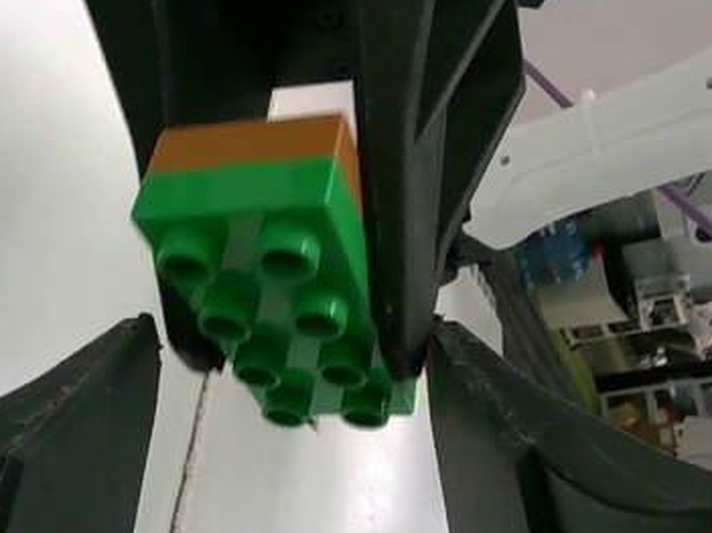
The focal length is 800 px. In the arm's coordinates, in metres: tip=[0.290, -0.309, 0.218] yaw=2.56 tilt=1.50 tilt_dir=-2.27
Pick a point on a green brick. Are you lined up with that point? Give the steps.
Green brick: pixel (260, 246)
Going straight down, the gripper lands at: (288, 336)
Offset right in the image: about -0.036 m
Offset up in the image: about -0.004 m
Image right, in the arm's axes = (cos(yaw), sin(yaw)) = (cos(2.56), sin(2.56)) = (-0.836, 0.549)
Image up, in the arm's axes = (-sin(yaw), cos(yaw)) = (-0.549, -0.836)
Move = offset right * image right + offset up * image up = -0.036 * (-0.836, 0.549) + (-0.004) * (-0.549, -0.836) = (0.032, -0.016) m
Target = tip + move = (0.290, -0.309) + (0.032, -0.016) = (0.322, -0.325) m
Length of the move = sqrt(0.032^2 + (-0.016)^2) = 0.036 m
Lined up (within 0.02 m)? 0.036 >= 0.02, so no
